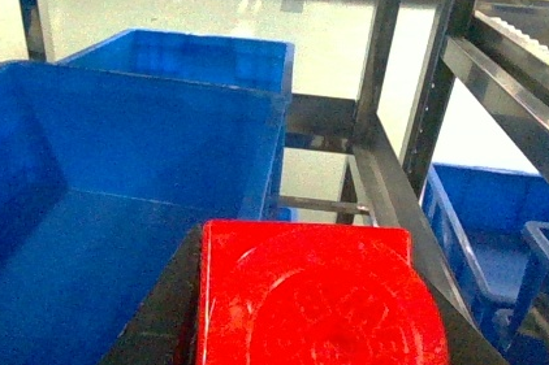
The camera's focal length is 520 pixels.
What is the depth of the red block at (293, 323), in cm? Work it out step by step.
Physical size ≈ 3.1 cm
Opposite edges: (198, 323), (441, 323)
Size in the image = 441 - 198 = 243 px
Depth = focal length · physical size / size in the image = 520 · 3.1 / 243 = 6.6 cm
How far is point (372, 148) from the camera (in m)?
0.917
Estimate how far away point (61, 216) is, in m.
0.597
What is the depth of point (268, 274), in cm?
7.1
